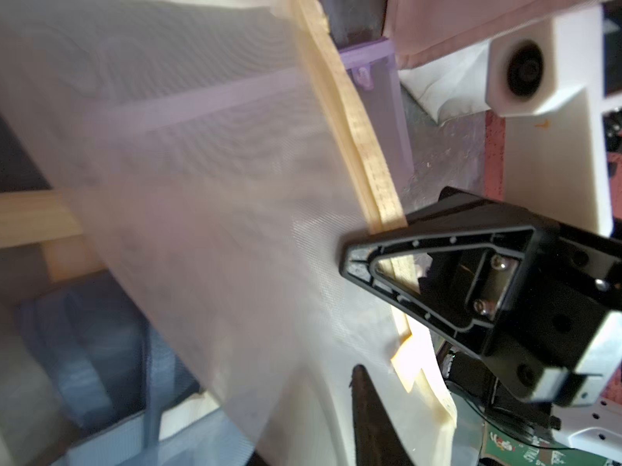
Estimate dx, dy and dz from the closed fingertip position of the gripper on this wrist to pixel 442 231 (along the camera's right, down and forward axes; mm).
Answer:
(49, -50, 13)

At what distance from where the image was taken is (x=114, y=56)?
0.292 ft

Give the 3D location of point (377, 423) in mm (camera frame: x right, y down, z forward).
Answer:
(17, 46, 67)

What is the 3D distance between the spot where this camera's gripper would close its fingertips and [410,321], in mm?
62

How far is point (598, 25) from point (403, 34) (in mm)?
186

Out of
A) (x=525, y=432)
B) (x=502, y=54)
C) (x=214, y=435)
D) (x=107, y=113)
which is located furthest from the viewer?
(x=525, y=432)

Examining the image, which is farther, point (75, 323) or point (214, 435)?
point (214, 435)

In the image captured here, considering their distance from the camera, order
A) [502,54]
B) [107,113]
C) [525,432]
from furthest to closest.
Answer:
[525,432], [502,54], [107,113]

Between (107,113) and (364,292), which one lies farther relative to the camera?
(364,292)

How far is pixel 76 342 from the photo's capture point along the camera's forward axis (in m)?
0.10

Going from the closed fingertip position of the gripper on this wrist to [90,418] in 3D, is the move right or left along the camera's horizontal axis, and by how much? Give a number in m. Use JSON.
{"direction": "left", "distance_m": 0.091}

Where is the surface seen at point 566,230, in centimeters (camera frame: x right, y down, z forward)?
(11.1, -0.1, 10.5)

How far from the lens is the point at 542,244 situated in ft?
0.34

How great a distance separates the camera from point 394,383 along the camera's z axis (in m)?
0.14

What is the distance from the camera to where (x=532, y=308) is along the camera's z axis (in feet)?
0.36

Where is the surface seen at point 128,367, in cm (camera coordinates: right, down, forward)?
(-7.3, 5.1, 11.2)

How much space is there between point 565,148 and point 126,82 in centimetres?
17.3

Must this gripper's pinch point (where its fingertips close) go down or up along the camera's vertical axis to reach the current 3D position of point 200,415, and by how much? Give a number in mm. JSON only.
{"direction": "down", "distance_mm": 30}

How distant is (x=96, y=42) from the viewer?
0.09 metres

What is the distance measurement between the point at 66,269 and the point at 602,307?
0.633 feet

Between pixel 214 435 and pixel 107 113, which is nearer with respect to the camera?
pixel 107 113

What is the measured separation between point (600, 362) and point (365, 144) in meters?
0.12

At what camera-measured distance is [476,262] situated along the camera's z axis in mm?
113

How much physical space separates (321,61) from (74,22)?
0.271 feet

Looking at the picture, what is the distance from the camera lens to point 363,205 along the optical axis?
0.12 metres

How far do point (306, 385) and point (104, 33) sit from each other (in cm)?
15.4

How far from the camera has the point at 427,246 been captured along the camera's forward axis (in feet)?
0.36
